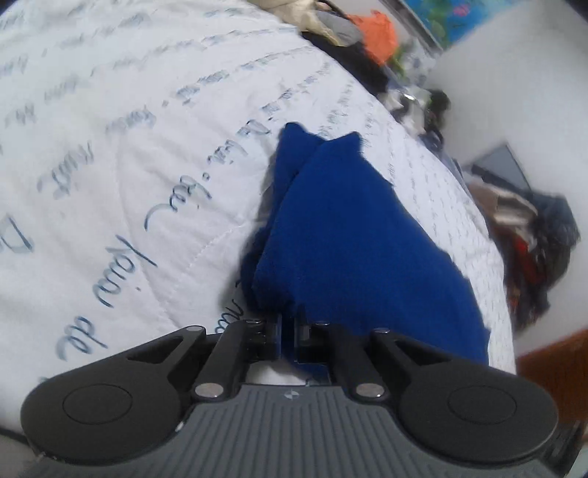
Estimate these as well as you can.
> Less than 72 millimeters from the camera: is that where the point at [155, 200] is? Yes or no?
No
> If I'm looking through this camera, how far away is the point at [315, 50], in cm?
50.8 centimeters
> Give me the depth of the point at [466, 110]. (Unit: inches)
82.3 inches
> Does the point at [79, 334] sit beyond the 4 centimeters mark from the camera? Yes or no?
Yes
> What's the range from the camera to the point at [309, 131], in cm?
29.8 centimeters
